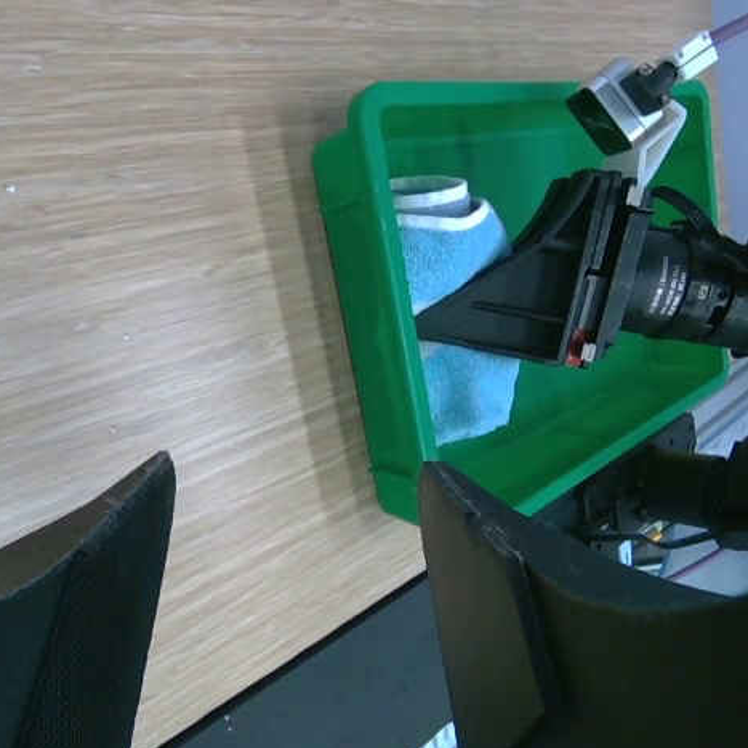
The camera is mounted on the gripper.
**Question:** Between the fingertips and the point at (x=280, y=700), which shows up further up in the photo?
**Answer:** The fingertips are further up in the photo.

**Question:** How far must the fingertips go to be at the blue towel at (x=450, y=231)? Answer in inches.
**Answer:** Roughly 8.4 inches.

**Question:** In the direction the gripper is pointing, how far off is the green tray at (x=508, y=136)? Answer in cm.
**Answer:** The green tray at (x=508, y=136) is 33.4 centimeters ahead.

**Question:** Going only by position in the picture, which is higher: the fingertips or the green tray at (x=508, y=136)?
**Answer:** The green tray at (x=508, y=136) is higher in the picture.

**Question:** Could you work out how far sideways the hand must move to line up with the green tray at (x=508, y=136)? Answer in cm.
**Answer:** 14.2 centimeters right to line up with the green tray at (x=508, y=136).

